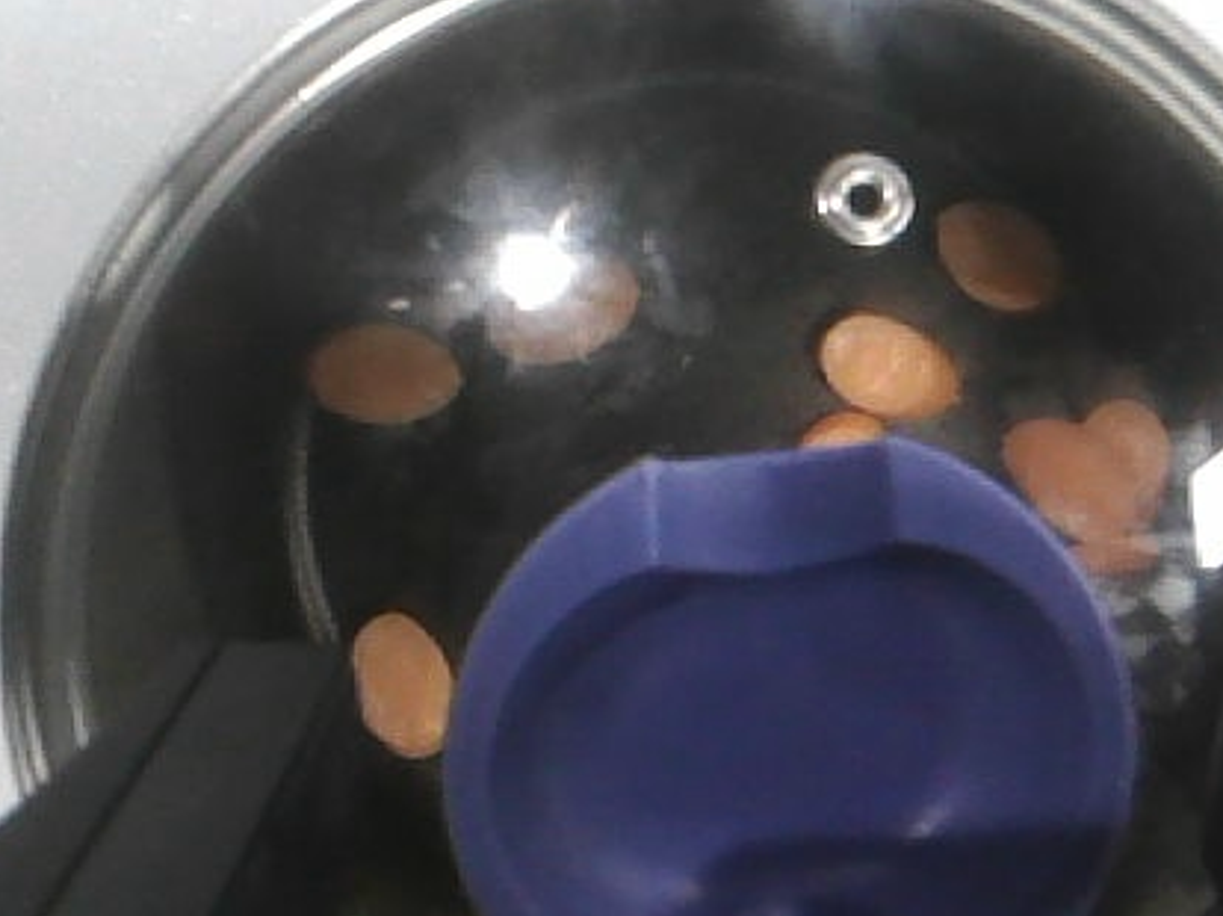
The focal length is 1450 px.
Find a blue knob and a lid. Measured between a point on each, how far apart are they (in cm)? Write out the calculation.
Blue knob: pixel (790, 754), depth ~ 13.2 cm
Lid: pixel (683, 172), depth ~ 24.8 cm
Gap in the image plane ~ 7.5 cm
Depth gap = 24.8 - 13.2 = 11.6 cm
Total distance = sqrt(gap in the image plane**2 + depth gap**2) = sqrt(7.5**2 + 11.6**2) = 13.8 cm
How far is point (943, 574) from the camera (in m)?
0.130
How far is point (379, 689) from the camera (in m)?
0.258
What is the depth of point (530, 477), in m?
0.255
